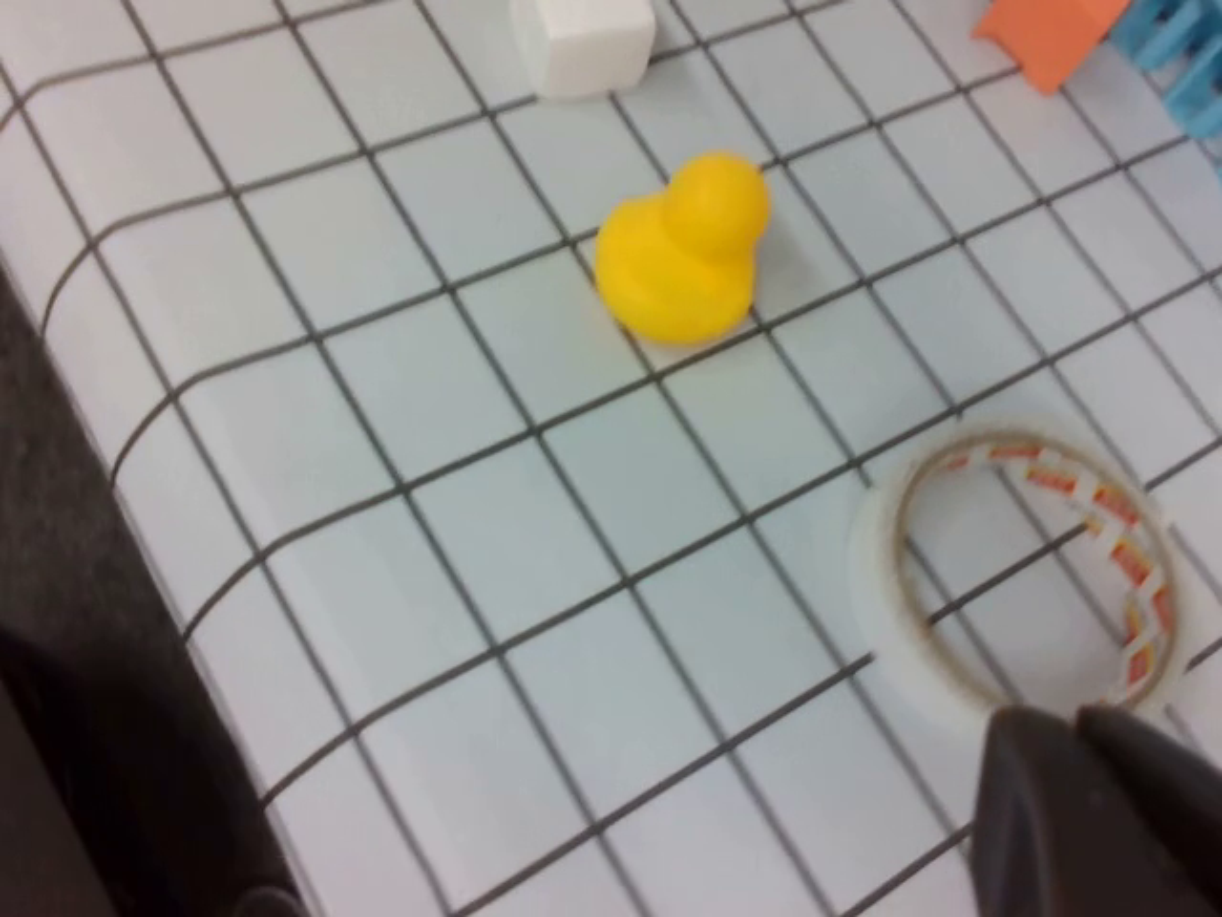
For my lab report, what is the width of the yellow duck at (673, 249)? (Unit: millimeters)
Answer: 44mm
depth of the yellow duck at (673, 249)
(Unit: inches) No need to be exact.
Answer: 12in
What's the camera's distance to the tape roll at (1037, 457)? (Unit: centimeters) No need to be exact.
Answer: 34cm
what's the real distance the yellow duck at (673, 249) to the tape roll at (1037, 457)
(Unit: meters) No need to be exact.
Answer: 0.12m
